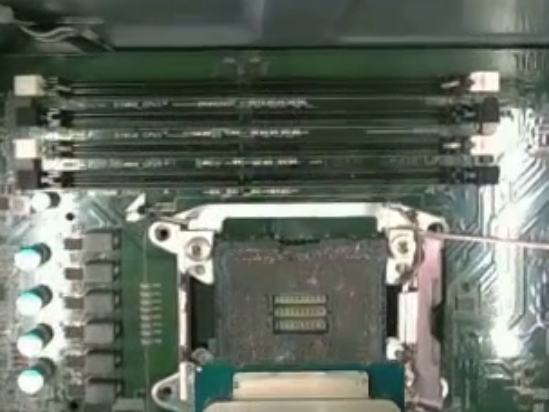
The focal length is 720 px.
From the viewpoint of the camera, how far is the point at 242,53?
0.804ft

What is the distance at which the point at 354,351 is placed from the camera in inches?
9.80

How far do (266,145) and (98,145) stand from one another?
2.27 inches

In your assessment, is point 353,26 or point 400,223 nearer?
point 353,26

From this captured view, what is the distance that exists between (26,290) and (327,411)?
14.1 cm

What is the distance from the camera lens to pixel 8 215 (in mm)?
246

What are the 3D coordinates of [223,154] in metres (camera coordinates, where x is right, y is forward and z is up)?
(-0.018, 0.246, 0.018)

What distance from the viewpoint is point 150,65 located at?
0.800 feet

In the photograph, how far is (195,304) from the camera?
24.8 cm

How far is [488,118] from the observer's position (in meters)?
0.23

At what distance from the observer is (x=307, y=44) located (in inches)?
9.58

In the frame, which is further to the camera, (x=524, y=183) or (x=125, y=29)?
(x=524, y=183)

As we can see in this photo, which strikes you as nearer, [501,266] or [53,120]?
[53,120]

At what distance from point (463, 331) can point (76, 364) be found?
13.6 centimetres

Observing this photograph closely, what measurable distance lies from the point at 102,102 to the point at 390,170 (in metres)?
0.10

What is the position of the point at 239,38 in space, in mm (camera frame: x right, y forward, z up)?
(-12, 235, 55)

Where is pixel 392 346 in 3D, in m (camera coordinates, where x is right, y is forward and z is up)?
(0.041, 0.252, -0.049)

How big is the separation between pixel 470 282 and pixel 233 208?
87mm

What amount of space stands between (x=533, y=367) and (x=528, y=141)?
80 mm

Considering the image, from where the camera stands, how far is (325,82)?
0.24 meters

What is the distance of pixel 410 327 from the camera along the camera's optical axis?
245 mm
